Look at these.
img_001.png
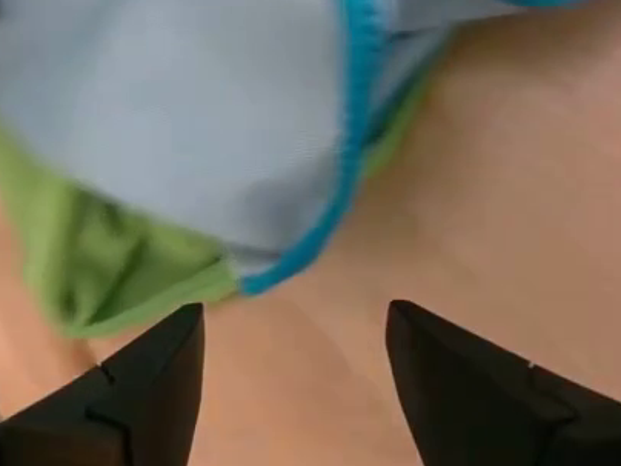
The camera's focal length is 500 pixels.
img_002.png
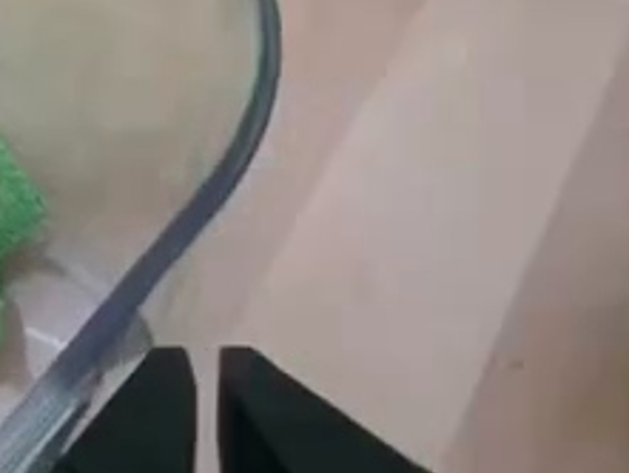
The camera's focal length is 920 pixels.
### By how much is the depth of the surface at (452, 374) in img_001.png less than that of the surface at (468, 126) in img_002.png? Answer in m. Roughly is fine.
0.14

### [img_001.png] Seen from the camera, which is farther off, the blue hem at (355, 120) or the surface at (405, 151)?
surface at (405, 151)

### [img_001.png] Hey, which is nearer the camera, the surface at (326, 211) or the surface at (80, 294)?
surface at (326, 211)

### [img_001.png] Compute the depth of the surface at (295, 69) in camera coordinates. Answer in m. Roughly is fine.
0.12

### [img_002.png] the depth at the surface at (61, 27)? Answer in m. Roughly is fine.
0.21

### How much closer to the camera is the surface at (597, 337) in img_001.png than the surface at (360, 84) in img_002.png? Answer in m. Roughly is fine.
0.09

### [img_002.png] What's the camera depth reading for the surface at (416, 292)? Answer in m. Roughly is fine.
0.20

